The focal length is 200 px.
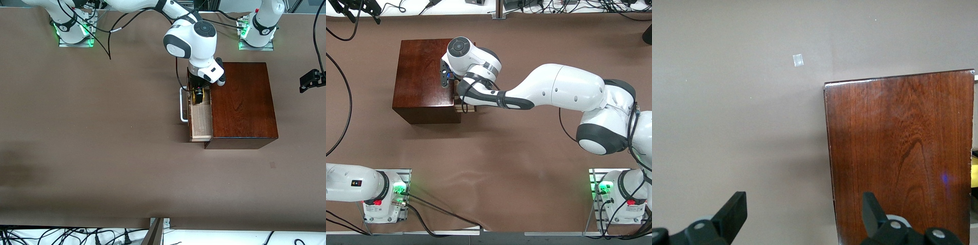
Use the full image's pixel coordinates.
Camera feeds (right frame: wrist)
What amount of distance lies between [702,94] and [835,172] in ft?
1.402

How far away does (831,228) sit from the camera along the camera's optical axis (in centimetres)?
60.3

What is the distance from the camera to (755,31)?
513 millimetres

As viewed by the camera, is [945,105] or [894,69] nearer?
[945,105]

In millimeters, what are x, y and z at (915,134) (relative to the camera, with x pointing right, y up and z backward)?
(174, -17, -347)

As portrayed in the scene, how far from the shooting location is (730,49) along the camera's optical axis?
20.49 inches

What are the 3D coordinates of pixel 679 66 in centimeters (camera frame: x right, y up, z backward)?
(-37.0, 15.7, -52.7)

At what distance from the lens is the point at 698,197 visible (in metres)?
0.587

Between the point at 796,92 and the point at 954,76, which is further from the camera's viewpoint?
the point at 796,92

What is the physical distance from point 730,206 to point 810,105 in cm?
43.2

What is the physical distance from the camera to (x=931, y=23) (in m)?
0.511

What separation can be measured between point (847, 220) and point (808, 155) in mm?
231

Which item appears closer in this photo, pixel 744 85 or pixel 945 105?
pixel 945 105

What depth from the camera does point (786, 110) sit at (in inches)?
21.53

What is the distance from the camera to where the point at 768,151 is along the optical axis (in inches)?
22.21

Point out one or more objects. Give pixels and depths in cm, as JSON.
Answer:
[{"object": "box", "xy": [901, 152], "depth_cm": 35.2}]

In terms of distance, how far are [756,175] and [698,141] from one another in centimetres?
19.3

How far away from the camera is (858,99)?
33.7cm
